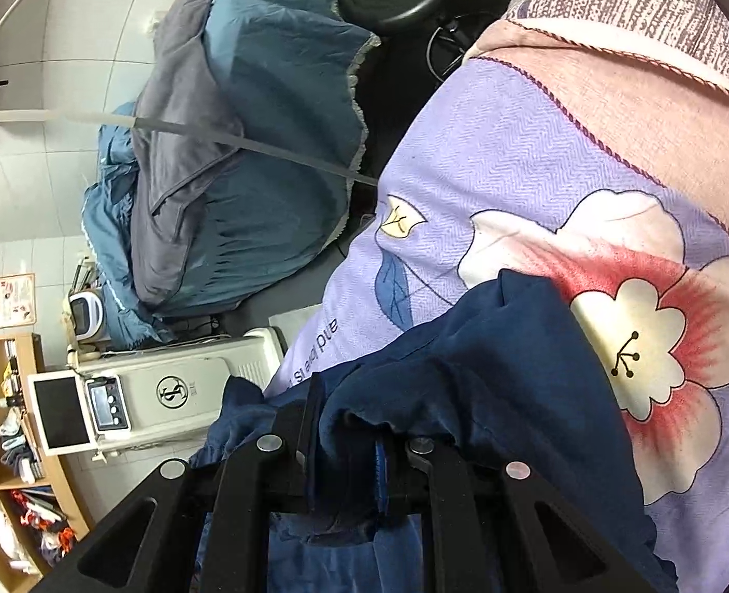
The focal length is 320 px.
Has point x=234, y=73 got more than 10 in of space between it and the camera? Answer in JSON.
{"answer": true}

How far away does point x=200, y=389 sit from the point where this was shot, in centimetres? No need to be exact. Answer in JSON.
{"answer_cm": 117}

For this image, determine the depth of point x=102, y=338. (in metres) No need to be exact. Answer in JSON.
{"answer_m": 1.46}

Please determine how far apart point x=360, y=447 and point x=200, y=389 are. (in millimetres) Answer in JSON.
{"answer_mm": 1320}

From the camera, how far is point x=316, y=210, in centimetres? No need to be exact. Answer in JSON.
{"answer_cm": 73}

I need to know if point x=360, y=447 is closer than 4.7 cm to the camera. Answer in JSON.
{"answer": false}

